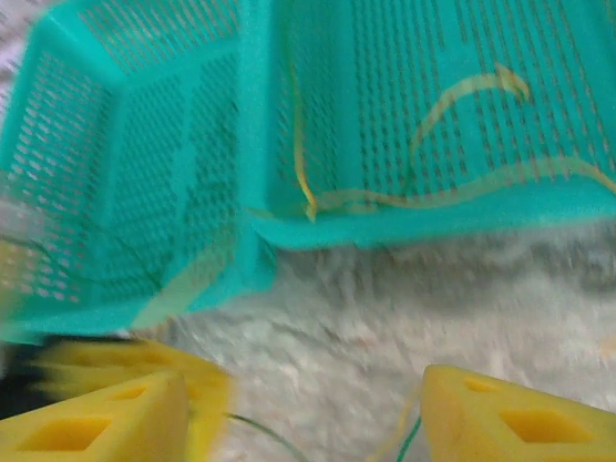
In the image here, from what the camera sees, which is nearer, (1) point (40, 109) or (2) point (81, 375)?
(2) point (81, 375)

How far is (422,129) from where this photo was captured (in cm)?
33.9

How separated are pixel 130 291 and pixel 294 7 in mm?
280

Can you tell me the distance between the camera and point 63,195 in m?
0.41

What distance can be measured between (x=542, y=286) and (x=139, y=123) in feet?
1.37

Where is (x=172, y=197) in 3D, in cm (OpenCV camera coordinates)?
(-13.0, -3.2, 41.3)

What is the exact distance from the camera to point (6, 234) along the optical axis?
93mm

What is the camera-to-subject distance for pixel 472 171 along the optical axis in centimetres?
31.2

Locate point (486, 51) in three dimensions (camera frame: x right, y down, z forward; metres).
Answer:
(0.143, -0.143, 0.344)

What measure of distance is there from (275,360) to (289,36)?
9.41 inches

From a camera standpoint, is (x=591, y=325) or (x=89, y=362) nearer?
(x=89, y=362)

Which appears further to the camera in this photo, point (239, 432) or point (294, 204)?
point (239, 432)

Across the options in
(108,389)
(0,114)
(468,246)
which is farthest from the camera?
(0,114)

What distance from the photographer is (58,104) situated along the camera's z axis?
429mm

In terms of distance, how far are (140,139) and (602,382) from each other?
0.45 meters

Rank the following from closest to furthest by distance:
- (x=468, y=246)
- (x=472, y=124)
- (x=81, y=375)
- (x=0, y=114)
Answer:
1. (x=81, y=375)
2. (x=468, y=246)
3. (x=472, y=124)
4. (x=0, y=114)

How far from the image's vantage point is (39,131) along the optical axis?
405 millimetres

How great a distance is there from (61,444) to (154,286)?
32.5 cm

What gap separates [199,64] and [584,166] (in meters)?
0.38

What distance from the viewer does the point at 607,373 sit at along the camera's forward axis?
0.25 metres

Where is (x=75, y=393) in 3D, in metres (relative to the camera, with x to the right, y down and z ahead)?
(-0.066, 0.047, 0.122)

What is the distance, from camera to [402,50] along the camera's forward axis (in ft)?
1.23

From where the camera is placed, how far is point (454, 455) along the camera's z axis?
0.08 m
